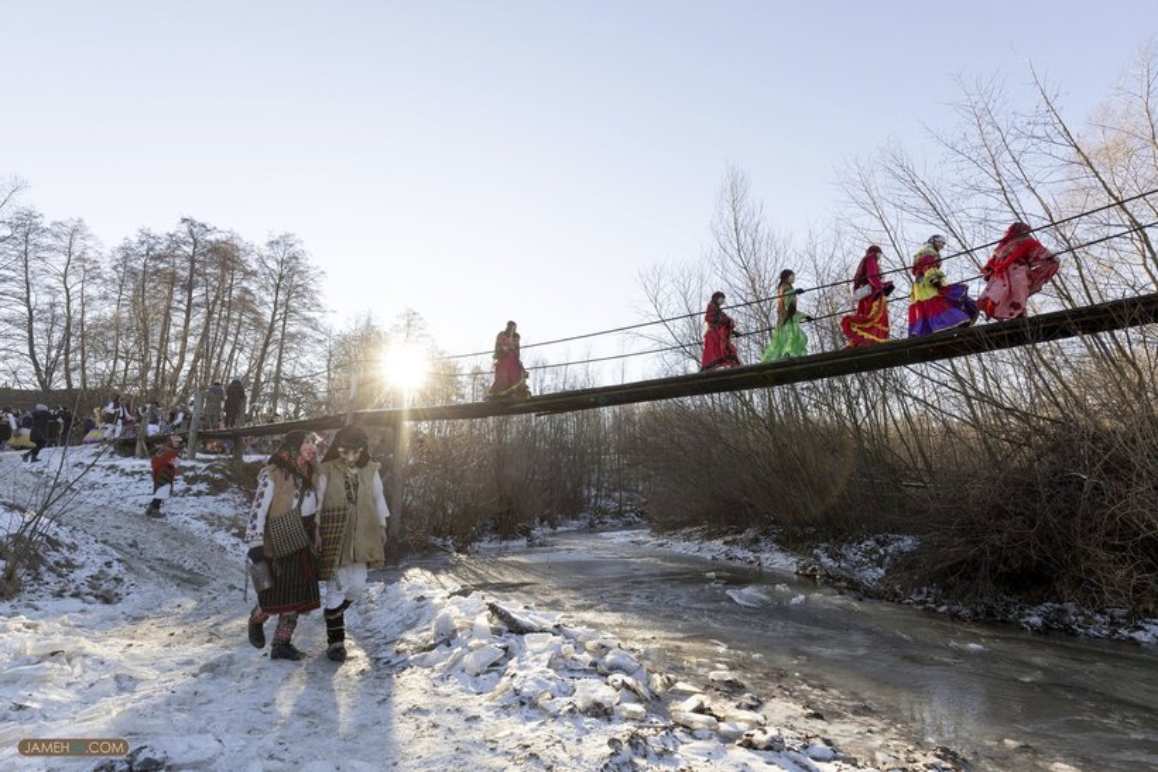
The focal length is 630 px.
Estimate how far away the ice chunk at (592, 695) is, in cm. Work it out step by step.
Opposite edges: (572, 698), (619, 698)
Physical size: about 30.5 cm
Apparent size = 619 - 572 = 47 px
Distance from the camera = focal length * physical size / apparent size = 630 * 30.5 / 47 = 408.8 cm
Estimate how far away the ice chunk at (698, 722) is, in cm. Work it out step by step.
Opposite edges: (671, 718), (718, 724)
Physical size: about 30.9 cm
Apparent size = sqrt((718 - 671)^2 + (724 - 718)^2) = 47 px
Distance from the camera = focal length * physical size / apparent size = 630 * 30.9 / 47 = 414.2 cm
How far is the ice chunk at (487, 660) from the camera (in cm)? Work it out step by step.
Opposite edges: (462, 671), (508, 648)
Physical size: about 39.8 cm
Apparent size = sqrt((508 - 462)^2 + (671 - 648)^2) = 51 px
Distance from the camera = focal length * physical size / apparent size = 630 * 39.8 / 51 = 491.6 cm
